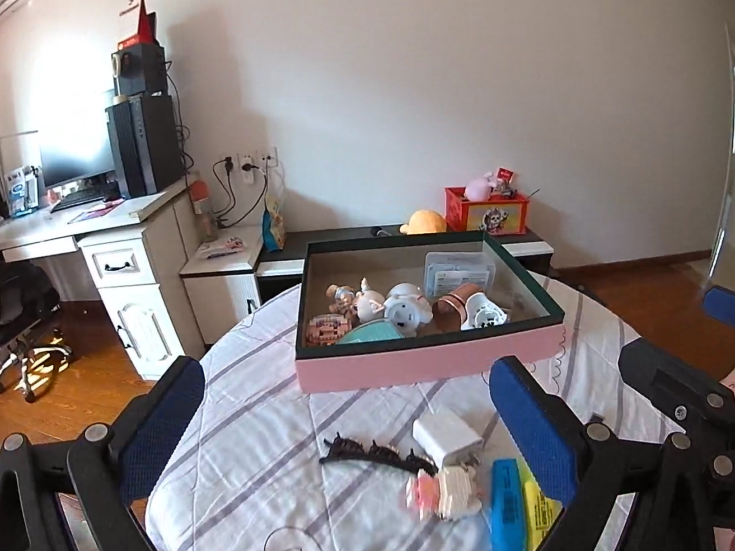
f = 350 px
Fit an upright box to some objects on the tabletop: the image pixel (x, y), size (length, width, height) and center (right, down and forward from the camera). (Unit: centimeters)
1. pink and white toy: [451, 495], [5.2, 4.0, 2.4], [5.7, 16.4, 21.3] cm

